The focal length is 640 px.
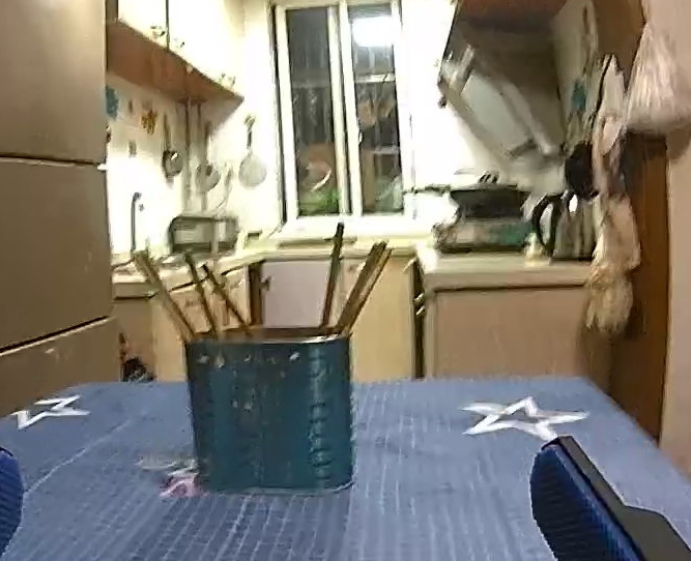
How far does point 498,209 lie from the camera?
90.00 inches

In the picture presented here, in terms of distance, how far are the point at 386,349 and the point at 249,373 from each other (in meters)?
2.68

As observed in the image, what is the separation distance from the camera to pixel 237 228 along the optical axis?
3.36 metres

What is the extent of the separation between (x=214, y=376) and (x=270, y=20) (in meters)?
3.45

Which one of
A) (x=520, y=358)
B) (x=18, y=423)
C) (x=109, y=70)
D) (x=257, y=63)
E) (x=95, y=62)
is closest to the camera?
(x=18, y=423)

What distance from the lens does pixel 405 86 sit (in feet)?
11.83

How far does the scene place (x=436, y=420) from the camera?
710mm

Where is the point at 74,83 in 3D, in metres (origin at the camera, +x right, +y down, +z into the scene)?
(-0.568, -0.419, 1.221)

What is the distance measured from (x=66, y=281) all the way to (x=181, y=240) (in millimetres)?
2091

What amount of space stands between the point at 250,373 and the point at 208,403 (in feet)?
0.16

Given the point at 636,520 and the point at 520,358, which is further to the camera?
the point at 520,358

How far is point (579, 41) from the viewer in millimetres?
1884

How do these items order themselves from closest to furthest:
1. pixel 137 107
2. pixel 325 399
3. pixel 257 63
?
pixel 325 399, pixel 137 107, pixel 257 63

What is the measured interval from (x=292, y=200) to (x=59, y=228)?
2.60 metres

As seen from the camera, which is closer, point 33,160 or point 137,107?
point 33,160

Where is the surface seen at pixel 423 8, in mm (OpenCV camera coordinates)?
(480, -1570, 3475)

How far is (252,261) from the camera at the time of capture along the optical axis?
9.704ft

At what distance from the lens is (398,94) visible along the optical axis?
3.63m

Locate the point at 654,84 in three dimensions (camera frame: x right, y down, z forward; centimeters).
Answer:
(71.7, -43.6, 129.5)

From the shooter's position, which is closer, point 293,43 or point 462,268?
point 462,268

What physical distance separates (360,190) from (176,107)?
1165mm

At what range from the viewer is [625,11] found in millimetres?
1360

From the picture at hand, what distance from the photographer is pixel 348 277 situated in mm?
3179
